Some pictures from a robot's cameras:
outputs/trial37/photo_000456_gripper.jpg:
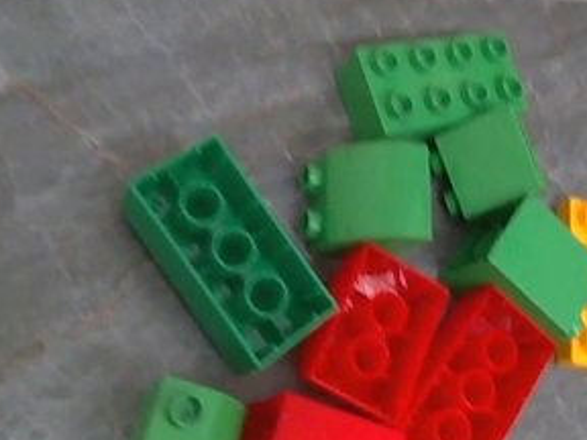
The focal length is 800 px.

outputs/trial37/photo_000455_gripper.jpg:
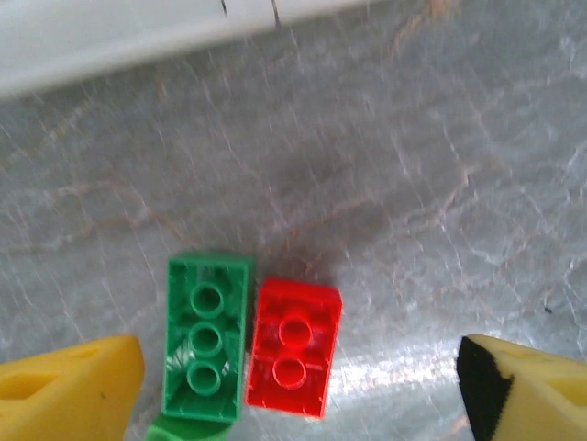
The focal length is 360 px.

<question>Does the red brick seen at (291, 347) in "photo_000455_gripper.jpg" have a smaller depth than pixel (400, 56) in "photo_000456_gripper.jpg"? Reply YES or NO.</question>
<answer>YES</answer>
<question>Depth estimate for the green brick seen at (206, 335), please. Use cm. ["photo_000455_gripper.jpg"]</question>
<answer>roughly 14.7 centimeters</answer>
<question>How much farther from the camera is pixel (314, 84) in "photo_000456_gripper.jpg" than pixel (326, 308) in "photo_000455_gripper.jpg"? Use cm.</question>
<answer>14.5 centimeters</answer>
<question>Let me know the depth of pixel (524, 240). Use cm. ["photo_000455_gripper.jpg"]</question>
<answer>roughly 15.2 centimeters</answer>
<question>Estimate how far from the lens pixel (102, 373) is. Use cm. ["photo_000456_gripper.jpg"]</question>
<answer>roughly 23.1 centimeters</answer>
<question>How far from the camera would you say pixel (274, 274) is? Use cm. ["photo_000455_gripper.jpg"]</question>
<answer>roughly 16.0 centimeters</answer>
